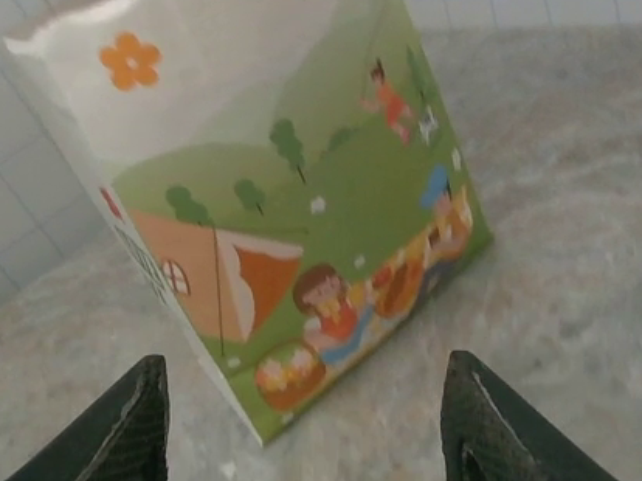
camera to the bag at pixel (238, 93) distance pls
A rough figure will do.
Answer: 29 centimeters
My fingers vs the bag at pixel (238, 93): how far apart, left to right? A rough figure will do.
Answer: 3 centimeters to the left
